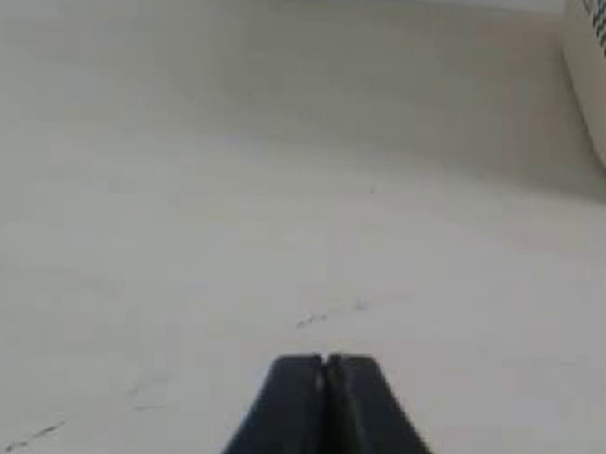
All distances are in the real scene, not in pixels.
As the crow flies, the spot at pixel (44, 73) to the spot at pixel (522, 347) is 0.33 metres.
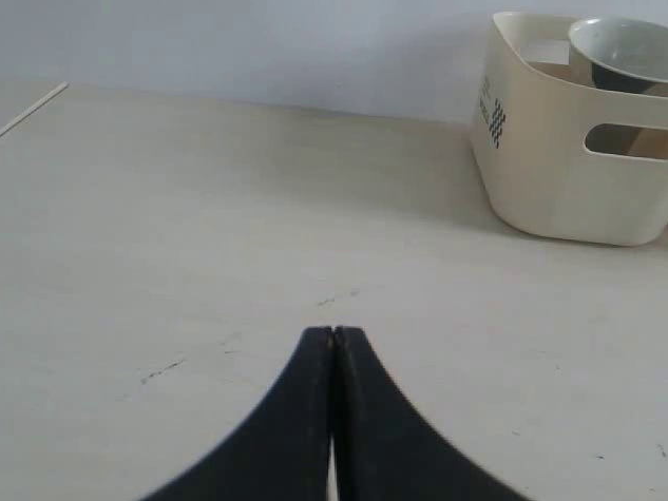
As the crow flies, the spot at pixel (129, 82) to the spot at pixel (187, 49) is 0.09 metres.
